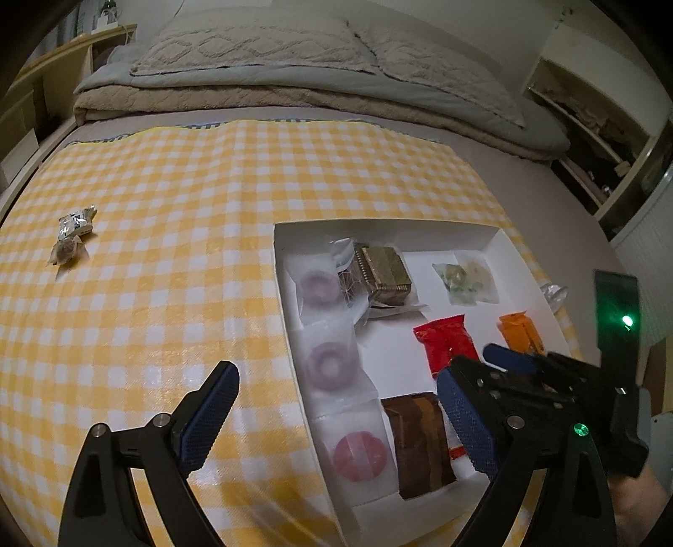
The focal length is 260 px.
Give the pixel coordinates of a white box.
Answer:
(379, 223)

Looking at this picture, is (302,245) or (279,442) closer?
(279,442)

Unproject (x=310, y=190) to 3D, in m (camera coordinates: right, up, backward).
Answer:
(-0.036, 0.123, -0.349)

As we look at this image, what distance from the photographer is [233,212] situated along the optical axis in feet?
0.984

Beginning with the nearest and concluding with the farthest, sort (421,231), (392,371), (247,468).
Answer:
(247,468) → (392,371) → (421,231)

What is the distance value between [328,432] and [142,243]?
0.271 m

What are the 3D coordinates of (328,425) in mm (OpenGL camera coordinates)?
(-6, -110, -184)

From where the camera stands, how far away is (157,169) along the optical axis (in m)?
0.314

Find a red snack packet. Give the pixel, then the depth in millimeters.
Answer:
(446, 341), 246 millimeters

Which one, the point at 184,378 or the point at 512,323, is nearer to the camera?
the point at 184,378

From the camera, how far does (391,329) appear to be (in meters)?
0.250

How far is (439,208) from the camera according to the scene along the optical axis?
389 millimetres

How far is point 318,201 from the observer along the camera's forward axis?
339 mm

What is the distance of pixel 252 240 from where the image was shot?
281 mm

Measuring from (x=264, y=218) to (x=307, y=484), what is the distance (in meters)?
0.278

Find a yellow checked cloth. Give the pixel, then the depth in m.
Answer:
[168, 253], 0.245 m

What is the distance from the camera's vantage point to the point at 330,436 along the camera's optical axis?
179mm

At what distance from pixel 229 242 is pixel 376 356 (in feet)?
0.628

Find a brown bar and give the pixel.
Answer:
(421, 442)

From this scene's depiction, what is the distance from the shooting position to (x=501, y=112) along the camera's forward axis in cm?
82.1

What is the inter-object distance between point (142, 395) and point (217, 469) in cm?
8.3
